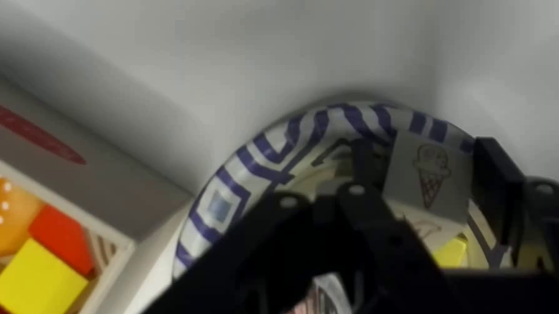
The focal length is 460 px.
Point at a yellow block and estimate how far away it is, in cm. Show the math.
Location: (36, 290)
Endpoints: (7, 265), (67, 311)
Size in the image = sqrt((67 - 7)^2 + (311 - 265)^2) = 76 px
Real size: about 2.8 cm
Depth = focal length * real size / size in the image = 460 * 2.8 / 76 = 16.9 cm
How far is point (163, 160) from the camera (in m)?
0.208
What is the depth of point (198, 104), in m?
0.206
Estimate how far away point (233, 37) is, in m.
0.204
